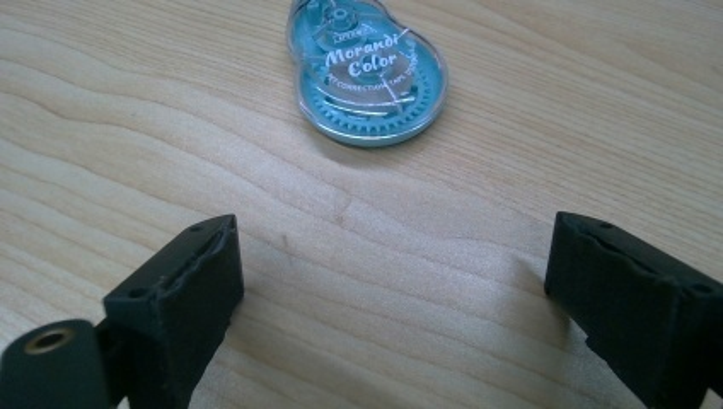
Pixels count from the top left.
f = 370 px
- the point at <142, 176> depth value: 0.118 m
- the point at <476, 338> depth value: 0.095 m
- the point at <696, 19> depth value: 0.156 m
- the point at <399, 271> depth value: 0.103 m
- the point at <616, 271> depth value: 0.066 m
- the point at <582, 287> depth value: 0.075 m
